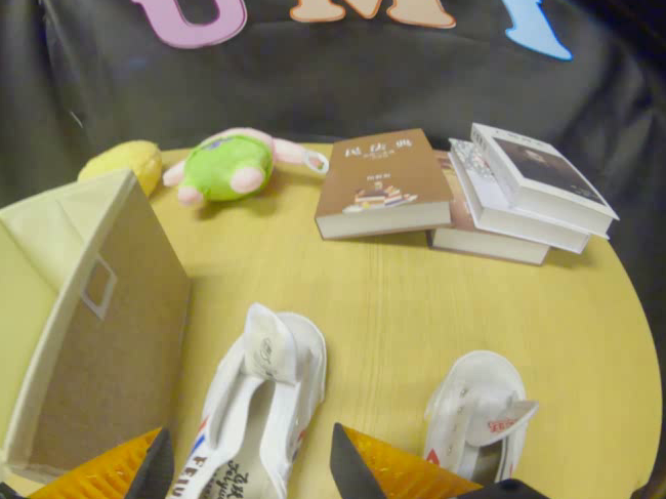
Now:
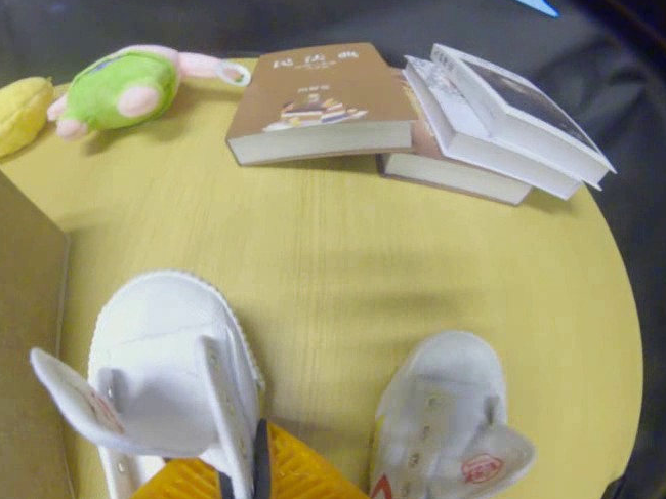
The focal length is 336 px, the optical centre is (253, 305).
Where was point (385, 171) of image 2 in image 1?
[433, 244]
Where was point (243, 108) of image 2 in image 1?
[325, 192]
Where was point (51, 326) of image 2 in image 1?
[173, 343]
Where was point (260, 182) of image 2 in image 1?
[338, 252]
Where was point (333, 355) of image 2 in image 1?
[393, 375]
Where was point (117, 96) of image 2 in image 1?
[230, 174]
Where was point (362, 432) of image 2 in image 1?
[414, 432]
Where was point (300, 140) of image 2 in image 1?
[369, 219]
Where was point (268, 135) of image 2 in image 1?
[346, 215]
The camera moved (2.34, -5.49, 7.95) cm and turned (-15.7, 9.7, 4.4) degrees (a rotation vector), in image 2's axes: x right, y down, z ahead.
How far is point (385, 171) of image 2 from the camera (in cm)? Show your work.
Match in image 1: (433, 244)
Lens distortion: too large to triangulate
Estimated depth ~ 27.9 cm
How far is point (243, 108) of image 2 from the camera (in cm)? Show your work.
Match in image 1: (325, 192)
Lens distortion: too large to triangulate
Estimated depth ~ 28.2 cm
